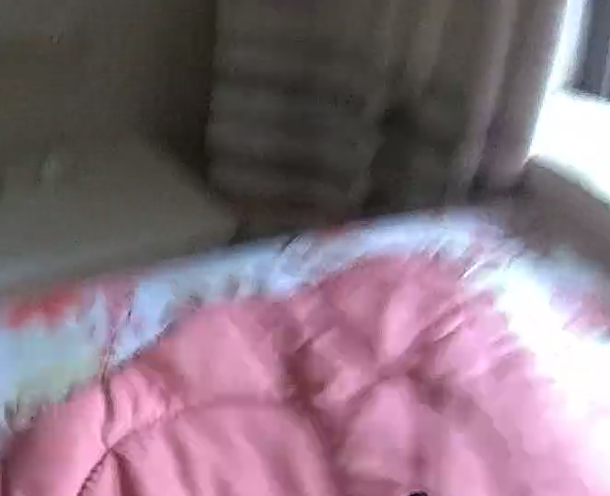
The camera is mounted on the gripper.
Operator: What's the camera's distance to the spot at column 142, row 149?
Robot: 102.0 cm
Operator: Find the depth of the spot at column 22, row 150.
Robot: 95.5 cm
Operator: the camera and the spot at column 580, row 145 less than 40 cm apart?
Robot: no
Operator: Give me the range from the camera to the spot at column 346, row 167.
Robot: 80.2 cm
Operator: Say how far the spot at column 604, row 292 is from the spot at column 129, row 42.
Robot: 88.4 cm
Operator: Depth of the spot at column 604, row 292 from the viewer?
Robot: 48.2 cm
